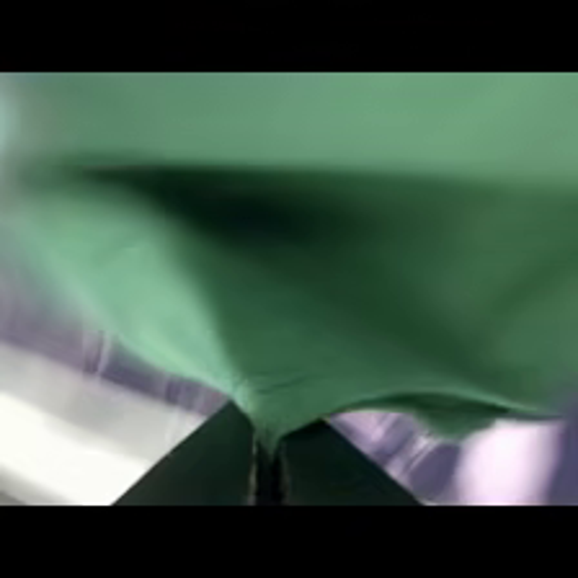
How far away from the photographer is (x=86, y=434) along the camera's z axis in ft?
1.522

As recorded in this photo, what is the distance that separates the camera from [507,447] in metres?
0.293

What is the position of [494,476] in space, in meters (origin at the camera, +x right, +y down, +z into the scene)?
(0.123, 0.079, 0.302)

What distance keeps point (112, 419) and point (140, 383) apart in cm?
4.8

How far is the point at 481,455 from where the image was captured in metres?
0.302

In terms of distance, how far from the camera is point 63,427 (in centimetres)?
47.6

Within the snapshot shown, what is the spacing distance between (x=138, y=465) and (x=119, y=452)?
0.019m

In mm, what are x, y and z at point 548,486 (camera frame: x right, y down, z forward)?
(144, 80, 288)

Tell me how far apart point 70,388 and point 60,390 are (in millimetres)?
13

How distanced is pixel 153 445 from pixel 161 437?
12mm

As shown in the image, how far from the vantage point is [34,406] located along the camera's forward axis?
485 mm

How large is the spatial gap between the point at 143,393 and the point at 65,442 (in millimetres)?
108

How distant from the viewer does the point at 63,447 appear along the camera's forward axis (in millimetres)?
484

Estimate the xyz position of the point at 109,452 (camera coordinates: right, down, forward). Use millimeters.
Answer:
(-109, 101, 454)

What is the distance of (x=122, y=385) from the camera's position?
427mm

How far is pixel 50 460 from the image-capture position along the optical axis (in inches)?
19.58

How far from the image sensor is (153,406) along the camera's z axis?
41.5cm
